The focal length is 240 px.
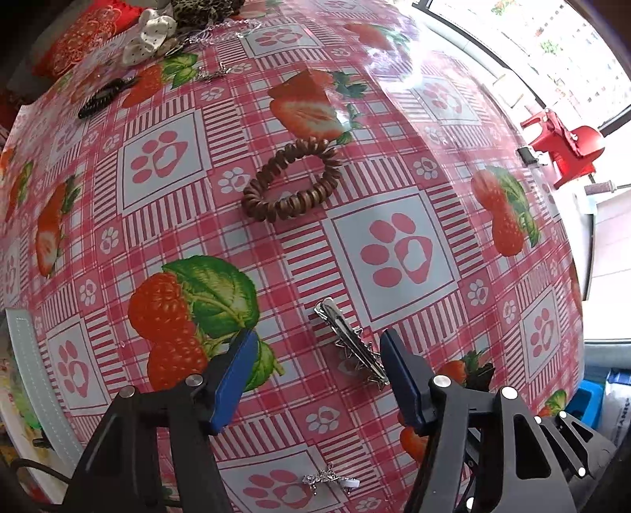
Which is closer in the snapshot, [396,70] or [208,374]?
[208,374]

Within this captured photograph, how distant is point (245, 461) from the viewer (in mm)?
108

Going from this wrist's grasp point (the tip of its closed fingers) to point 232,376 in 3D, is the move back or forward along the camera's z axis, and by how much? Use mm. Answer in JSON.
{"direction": "back", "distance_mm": 50}

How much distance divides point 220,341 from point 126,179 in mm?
132

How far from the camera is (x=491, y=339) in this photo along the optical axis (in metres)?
0.136

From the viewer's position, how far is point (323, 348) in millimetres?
124

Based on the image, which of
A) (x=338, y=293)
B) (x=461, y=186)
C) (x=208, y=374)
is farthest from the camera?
(x=461, y=186)

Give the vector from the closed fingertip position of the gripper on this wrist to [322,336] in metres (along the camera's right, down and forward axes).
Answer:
(0.003, 0.000, -0.006)

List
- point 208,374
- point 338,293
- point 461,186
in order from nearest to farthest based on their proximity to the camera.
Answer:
point 208,374
point 338,293
point 461,186

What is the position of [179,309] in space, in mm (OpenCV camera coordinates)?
(-76, 22, 118)

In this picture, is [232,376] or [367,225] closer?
[232,376]

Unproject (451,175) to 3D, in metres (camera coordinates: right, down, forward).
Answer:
(0.098, -0.070, 0.150)

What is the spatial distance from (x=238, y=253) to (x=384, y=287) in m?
0.082

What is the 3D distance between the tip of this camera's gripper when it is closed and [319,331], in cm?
0.6

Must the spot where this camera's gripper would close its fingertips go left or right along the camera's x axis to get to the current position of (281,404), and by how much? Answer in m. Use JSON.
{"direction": "left", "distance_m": 0.019}

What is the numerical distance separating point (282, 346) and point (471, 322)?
121mm

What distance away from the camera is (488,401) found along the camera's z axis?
0.063m

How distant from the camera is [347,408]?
120 mm

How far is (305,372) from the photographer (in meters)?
0.121

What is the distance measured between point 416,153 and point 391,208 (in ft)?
0.174

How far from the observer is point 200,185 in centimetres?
12.9

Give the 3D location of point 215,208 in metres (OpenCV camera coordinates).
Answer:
(-0.059, -0.035, 0.128)

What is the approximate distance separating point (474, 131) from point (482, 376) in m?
0.208

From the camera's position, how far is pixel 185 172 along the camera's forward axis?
0.423ft

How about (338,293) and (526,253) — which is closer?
(338,293)

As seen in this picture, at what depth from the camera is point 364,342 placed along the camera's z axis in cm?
12.6

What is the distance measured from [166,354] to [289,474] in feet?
0.341
